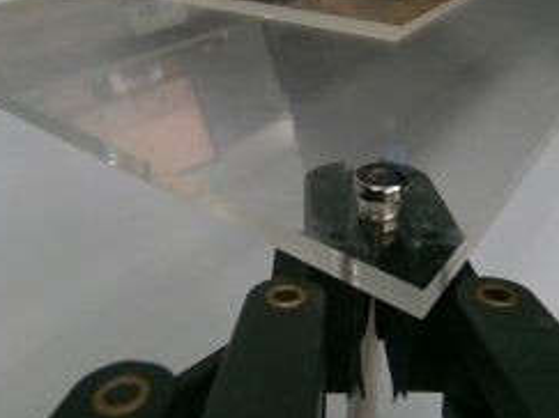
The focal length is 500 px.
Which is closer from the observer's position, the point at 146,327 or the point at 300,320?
the point at 300,320

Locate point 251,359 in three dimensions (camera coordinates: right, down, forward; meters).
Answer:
(-0.003, 0.018, 0.061)

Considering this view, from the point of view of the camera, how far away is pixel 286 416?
0.053 m

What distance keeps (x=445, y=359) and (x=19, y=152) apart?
0.155 m

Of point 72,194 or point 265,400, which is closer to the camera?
point 265,400

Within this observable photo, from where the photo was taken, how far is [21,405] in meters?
0.120

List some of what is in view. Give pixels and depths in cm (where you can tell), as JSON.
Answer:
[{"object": "silver corner magnet", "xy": [380, 194], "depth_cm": 8.5}, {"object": "thin white standoff post", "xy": [364, 405]}]

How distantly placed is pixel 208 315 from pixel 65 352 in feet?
0.120

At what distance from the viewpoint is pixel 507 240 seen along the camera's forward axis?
180 millimetres

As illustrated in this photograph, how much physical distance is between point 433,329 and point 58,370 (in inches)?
3.71

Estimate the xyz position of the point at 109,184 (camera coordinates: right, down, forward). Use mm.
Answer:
(-57, -8, 171)

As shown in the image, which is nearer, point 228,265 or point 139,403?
point 139,403

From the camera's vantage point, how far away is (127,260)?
15.1 centimetres

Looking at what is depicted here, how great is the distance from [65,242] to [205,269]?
0.042 m

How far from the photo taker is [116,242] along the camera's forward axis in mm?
155

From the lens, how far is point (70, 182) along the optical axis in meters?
0.168

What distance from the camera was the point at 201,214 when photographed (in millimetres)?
169

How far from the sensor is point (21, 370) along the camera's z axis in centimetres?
12.5
